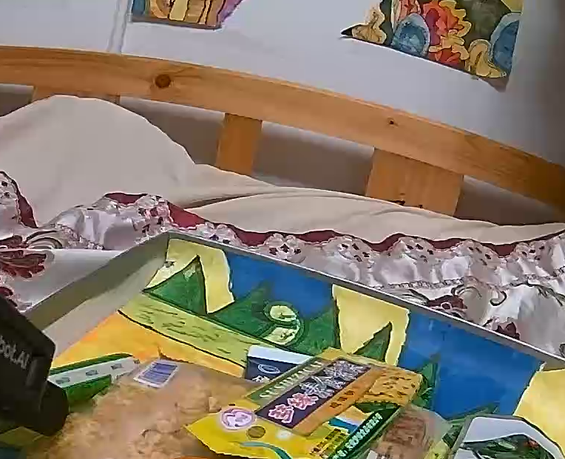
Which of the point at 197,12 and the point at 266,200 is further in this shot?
the point at 197,12

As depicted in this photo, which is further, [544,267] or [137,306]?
[544,267]

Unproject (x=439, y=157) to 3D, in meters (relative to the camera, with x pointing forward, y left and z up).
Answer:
(0.685, -0.201, 0.096)

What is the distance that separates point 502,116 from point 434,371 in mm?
516

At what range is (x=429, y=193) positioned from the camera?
0.691 m

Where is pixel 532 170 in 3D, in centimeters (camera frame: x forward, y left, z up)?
(68.5, -33.5, 9.1)

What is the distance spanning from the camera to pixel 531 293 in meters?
0.479

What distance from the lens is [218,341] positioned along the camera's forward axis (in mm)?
321

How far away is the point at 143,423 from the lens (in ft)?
0.658

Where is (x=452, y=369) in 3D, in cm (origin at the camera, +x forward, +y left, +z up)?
(33.7, -11.2, -8.5)

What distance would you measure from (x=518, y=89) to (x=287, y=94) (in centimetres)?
33.3

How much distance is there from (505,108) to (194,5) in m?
0.447

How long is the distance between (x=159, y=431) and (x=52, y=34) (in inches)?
27.65

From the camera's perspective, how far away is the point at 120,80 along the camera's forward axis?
680 millimetres

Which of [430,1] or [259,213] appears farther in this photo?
[430,1]

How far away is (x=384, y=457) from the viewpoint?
18.6 centimetres

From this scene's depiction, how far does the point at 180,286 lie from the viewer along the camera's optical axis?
36.6 centimetres

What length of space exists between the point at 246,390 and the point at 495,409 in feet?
0.591

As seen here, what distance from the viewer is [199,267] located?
37.9 centimetres

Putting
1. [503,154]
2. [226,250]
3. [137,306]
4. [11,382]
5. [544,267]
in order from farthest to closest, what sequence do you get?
[503,154], [544,267], [226,250], [137,306], [11,382]

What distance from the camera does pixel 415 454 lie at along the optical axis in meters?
0.200

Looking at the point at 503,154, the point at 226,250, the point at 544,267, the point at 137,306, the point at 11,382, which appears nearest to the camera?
the point at 11,382

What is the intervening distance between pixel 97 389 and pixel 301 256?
334 millimetres
